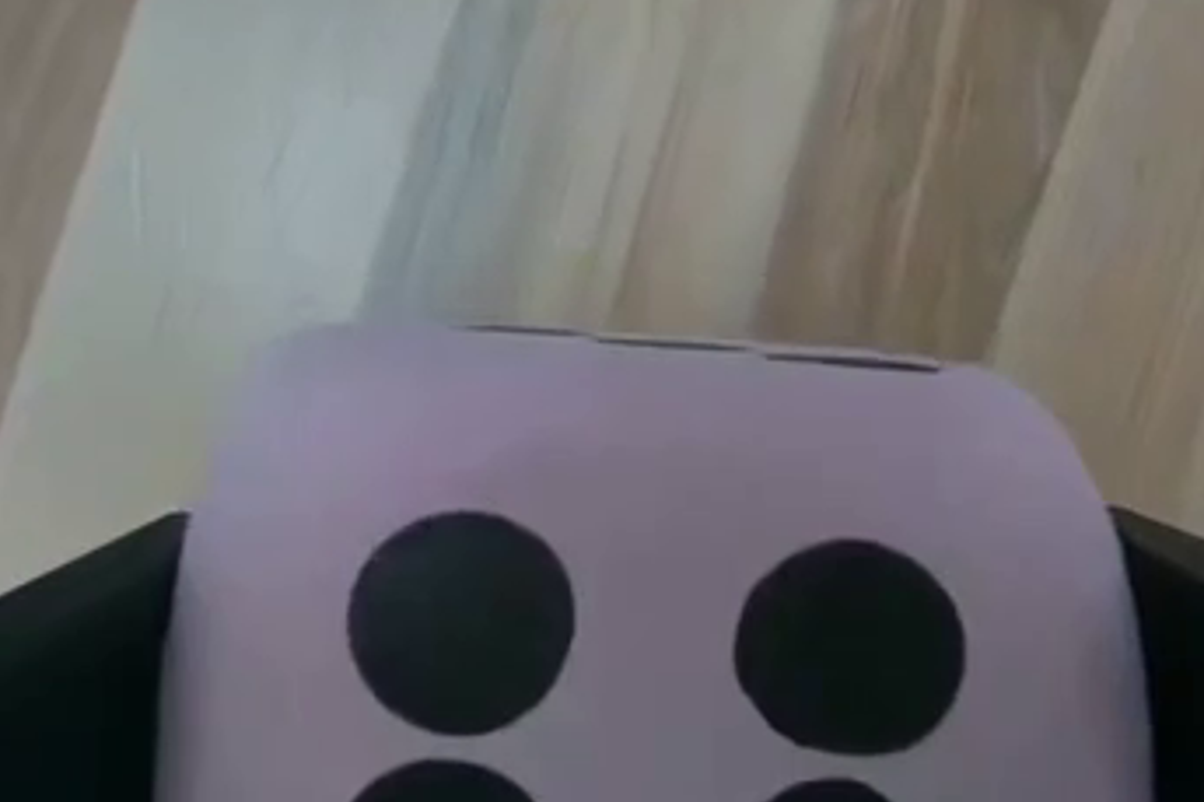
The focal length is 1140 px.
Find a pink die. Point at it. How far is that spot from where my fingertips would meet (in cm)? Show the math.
Where the fingertips would meet: pixel (655, 555), depth ≈ 11.0 cm
Pink die: pixel (656, 674), depth ≈ 8.2 cm
Forward = object depth − fingertip depth = 8.2 − 11.0 = -2.8 cm
Right of the fingertips ≈ -0.2 cm
Down from the fingertips ≈ 0.4 cm
Distance = √(forward² + right² + down²) = √((-2.8)² + (-0.2)² + 0.4²) = 2.8 cm
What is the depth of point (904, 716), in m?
0.082
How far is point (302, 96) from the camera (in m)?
0.160
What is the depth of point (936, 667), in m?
0.083
